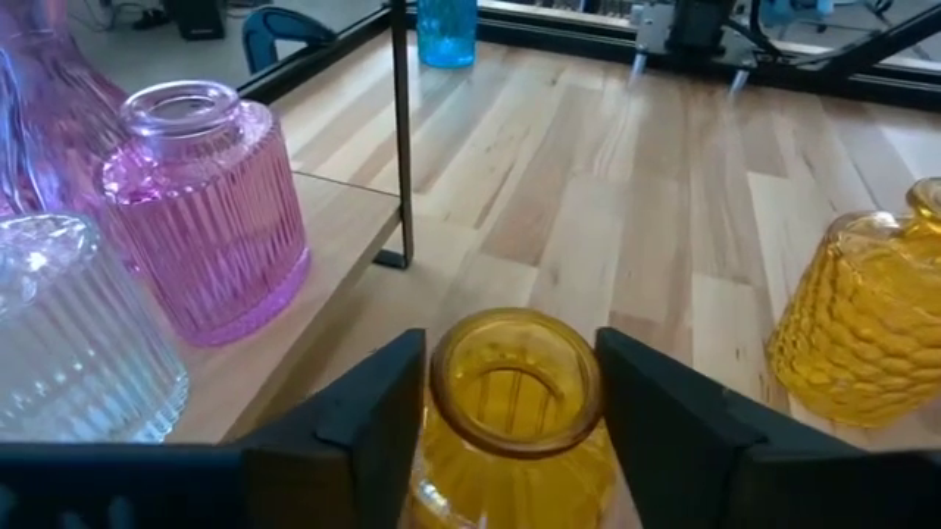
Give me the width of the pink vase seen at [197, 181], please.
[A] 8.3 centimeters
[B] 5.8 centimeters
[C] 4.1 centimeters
[B] 5.8 centimeters
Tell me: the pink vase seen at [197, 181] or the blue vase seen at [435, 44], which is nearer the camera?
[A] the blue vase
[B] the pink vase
[B] the pink vase
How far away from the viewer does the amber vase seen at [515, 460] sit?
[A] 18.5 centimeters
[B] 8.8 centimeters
[B] 8.8 centimeters
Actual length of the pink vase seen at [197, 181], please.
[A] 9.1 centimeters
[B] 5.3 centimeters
[A] 9.1 centimeters
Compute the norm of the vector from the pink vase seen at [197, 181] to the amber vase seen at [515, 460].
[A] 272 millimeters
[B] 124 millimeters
[B] 124 millimeters
